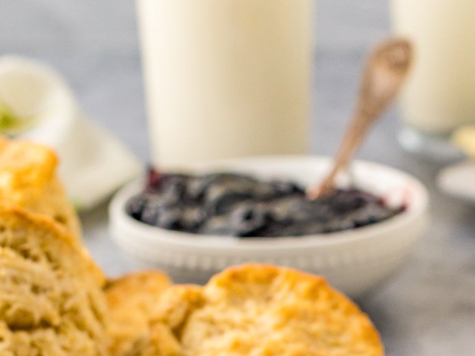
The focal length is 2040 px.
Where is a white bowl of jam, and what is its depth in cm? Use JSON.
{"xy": [271, 220], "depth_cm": 68.7}
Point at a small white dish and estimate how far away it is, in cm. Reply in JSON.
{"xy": [303, 253], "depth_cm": 67.2}
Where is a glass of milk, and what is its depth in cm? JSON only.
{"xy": [224, 0], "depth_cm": 79.9}
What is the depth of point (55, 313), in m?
0.524
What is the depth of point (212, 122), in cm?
82.8
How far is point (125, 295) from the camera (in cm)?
57.7
